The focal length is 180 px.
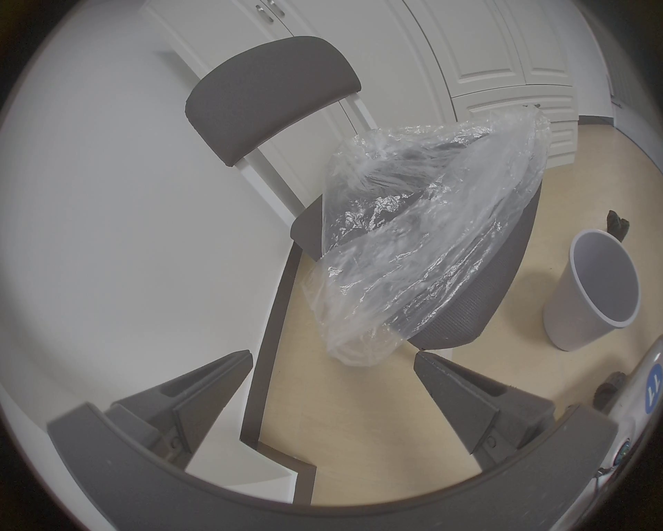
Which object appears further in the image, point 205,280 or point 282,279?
point 282,279

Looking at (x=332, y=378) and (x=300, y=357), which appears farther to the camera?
(x=300, y=357)

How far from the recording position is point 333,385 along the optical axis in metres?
0.533

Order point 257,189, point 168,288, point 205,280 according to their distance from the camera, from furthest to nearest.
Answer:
point 205,280 > point 168,288 > point 257,189

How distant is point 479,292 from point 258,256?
34.22 inches

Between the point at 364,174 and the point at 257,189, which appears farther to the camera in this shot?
the point at 257,189

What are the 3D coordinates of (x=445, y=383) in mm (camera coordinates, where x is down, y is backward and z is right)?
(51, -61, 50)

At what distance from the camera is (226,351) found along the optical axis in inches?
22.41

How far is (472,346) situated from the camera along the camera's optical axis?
388 millimetres

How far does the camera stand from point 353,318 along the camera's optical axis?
0.117 meters

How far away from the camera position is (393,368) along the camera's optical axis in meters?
0.475

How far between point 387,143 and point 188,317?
72.6cm

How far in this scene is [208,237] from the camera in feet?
2.086

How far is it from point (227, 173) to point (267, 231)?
376 millimetres

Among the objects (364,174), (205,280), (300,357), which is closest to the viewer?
(364,174)

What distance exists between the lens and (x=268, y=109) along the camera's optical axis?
0.869ft

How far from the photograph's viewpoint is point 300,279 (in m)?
0.960

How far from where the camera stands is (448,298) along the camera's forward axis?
108 millimetres

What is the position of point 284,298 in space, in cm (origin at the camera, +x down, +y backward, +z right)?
(16.4, -89.8, -24.1)

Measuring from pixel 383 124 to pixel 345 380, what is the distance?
931 mm

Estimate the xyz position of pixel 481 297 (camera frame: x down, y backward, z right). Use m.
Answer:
(0.022, -0.103, 0.106)

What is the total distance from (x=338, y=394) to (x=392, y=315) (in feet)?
1.803

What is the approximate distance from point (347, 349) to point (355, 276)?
0.052m
